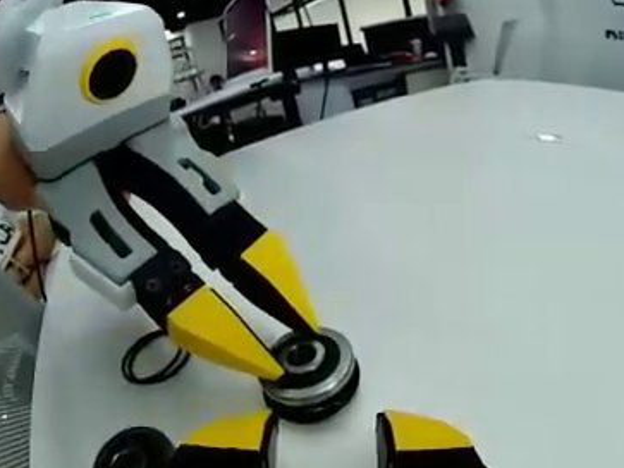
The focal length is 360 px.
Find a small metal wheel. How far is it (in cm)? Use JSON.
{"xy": [317, 386], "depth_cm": 13.1}
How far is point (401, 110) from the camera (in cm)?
68.8
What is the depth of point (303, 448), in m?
0.126
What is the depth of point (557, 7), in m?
1.479
